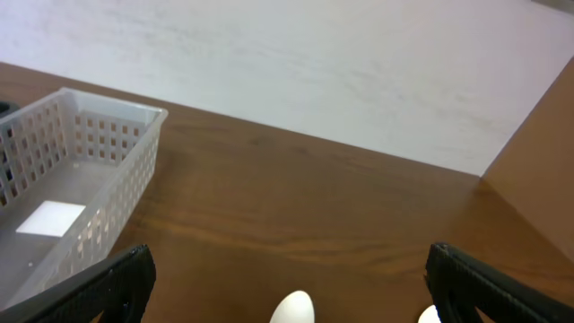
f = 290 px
Q: how far the white basket at pixel (x=126, y=170) from gripper fingers
[cm] Tell me briefly.
A: About 21.4 cm.
Q: sideways and vertical correction to aim the gripper at the spoon bowl at pixel (x=293, y=308)? [cm] Tell me briefly.
A: 0.8 cm to the right and 17.0 cm down.
Q: Along the approach axis only, how far from the fingertips to the spoon bowl at pixel (x=293, y=308)? [cm] Tell me briefly.
A: 11.9 cm ahead.
